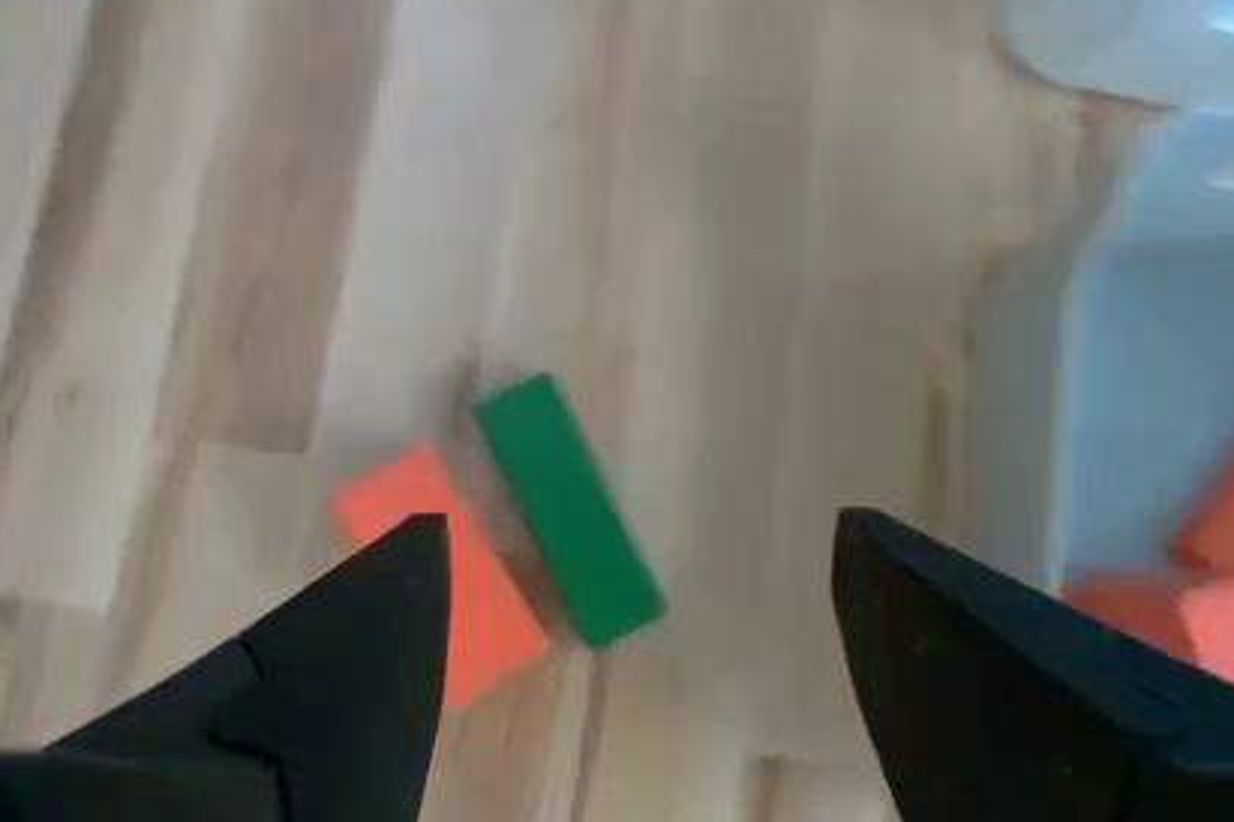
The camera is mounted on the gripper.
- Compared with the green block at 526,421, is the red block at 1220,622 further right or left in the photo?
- Right
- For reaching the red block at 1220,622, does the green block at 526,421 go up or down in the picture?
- Down
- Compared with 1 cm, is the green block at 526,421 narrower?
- No
